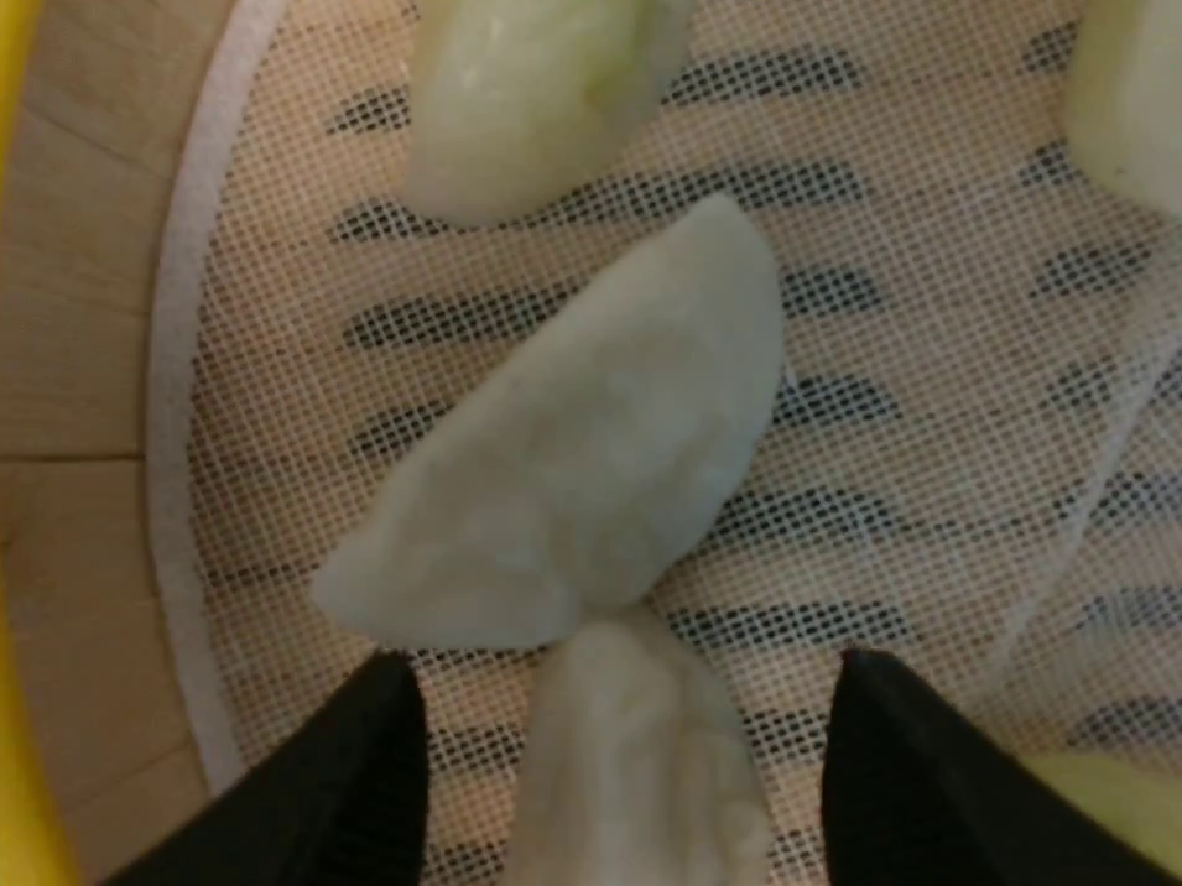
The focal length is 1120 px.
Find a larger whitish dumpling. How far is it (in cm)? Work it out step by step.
Pixel: (548, 500)
Edge pixels: (496, 370), (674, 561)
Size in pixels = sqrt((674 - 496)^2 + (561 - 370)^2) = 261 px
Physical size ≈ 2.9 cm
Distance from the camera = focal length * physical size / size in pixels = 1120 * 2.9 / 261 = 12.4 cm
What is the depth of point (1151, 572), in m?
0.13
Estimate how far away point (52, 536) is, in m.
0.11
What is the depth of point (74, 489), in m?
0.12
